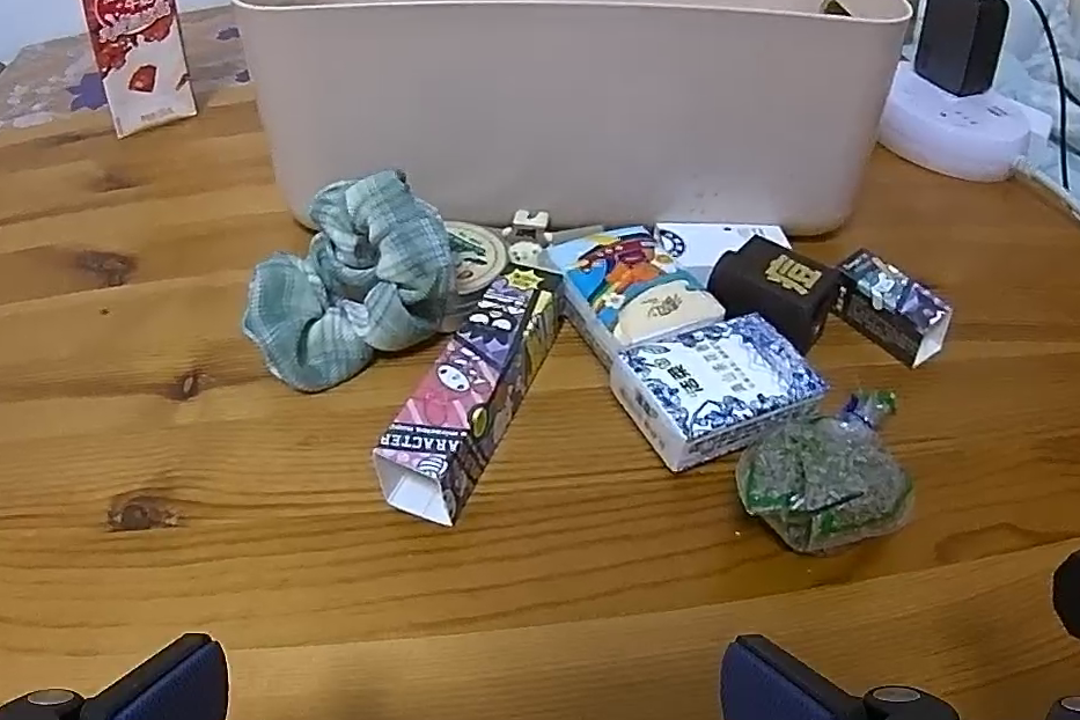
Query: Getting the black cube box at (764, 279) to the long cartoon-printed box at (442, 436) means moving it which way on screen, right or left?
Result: left
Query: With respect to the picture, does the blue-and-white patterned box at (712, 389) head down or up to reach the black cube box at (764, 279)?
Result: up
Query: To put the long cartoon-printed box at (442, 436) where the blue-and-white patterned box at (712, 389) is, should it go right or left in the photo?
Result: right
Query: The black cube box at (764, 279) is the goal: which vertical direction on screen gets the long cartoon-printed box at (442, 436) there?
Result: up
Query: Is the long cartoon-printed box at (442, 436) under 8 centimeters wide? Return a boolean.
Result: True
